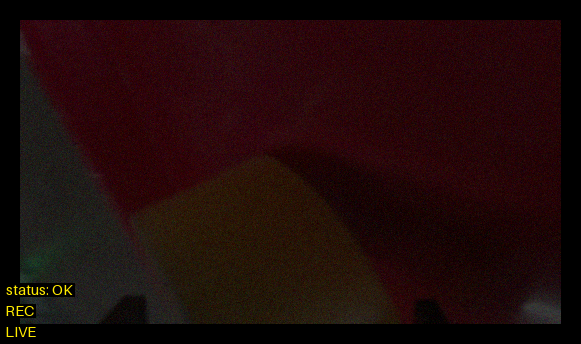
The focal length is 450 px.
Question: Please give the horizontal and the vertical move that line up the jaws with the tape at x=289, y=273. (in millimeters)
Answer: 3 to the right, 28 up

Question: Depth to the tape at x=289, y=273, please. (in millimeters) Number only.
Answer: 126

